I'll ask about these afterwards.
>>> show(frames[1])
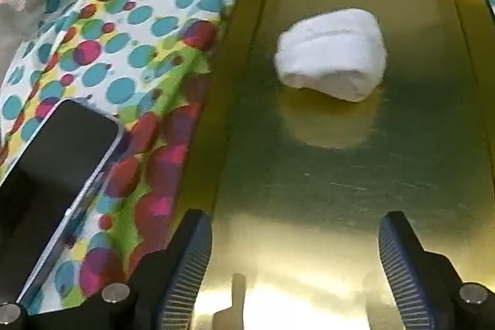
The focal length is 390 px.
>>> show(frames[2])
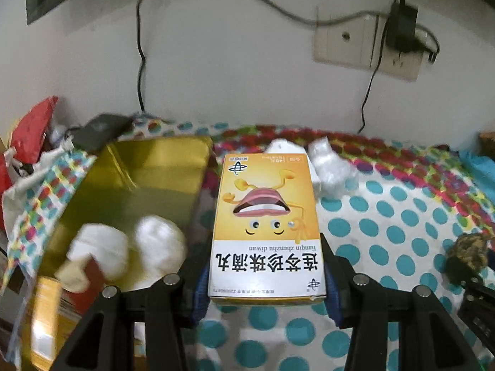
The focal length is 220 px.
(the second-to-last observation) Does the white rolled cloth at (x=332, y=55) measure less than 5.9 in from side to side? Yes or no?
Yes.

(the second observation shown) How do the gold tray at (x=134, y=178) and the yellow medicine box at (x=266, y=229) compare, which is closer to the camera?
The yellow medicine box.

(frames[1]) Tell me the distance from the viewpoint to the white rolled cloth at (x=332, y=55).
8.1 in.

